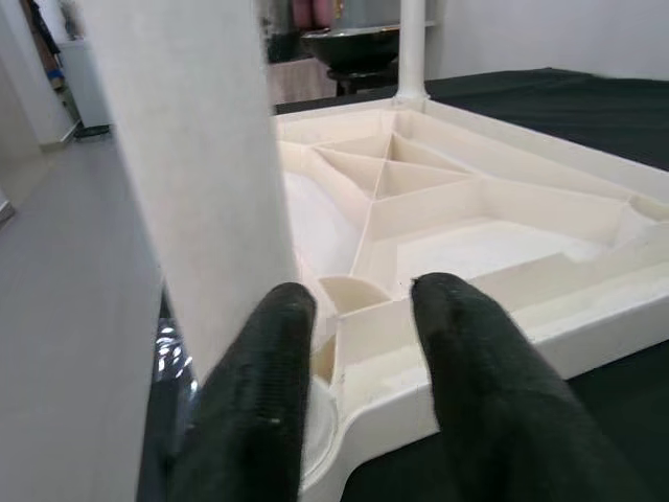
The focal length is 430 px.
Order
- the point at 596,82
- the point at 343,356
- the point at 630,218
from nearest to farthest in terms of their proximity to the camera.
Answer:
the point at 343,356 < the point at 630,218 < the point at 596,82

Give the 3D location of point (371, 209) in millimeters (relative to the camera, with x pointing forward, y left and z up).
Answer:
(268, -20, 26)

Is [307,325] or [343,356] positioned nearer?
[307,325]

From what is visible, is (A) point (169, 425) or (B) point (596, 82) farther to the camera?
(B) point (596, 82)

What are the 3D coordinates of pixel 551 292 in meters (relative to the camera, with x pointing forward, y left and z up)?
(0.196, -0.098, -0.019)

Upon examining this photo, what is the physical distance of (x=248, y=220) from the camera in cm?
9.1

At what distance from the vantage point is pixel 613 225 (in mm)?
250

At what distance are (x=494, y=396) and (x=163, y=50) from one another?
81mm

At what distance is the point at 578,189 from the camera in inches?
10.98

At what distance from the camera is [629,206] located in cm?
24.6

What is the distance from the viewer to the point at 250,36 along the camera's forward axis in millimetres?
82

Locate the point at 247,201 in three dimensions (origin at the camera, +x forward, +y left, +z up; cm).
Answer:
(9.0, 1.9, 1.0)

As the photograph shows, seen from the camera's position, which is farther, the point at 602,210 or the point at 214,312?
the point at 602,210

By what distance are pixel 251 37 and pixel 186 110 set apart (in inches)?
0.75

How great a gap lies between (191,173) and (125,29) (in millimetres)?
27

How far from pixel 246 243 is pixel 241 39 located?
4.1cm

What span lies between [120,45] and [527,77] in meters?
0.997

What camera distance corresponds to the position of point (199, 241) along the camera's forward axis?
89mm

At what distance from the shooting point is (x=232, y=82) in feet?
0.273

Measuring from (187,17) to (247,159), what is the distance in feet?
0.091

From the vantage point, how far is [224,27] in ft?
0.263

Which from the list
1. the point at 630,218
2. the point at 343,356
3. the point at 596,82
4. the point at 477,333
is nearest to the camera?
the point at 477,333

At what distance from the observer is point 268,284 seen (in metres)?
0.096
